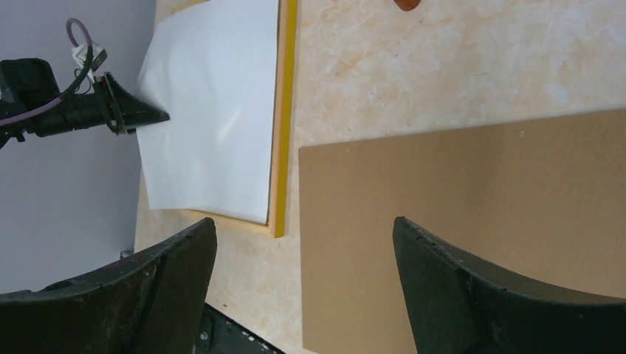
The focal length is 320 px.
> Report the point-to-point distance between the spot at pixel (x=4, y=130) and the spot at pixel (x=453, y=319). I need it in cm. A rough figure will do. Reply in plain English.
The distance is about 63 cm.
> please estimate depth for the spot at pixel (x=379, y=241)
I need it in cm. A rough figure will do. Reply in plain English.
41 cm, roughly.
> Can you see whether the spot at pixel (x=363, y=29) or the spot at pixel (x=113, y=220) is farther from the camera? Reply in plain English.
It would be the spot at pixel (x=113, y=220).
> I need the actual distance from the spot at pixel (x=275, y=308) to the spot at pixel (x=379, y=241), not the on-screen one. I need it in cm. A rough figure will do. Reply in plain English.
My estimate is 22 cm.
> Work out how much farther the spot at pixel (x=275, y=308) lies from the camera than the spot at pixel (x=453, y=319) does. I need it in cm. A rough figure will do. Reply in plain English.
Roughly 43 cm.
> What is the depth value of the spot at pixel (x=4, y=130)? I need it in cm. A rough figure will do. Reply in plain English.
46 cm from the camera.
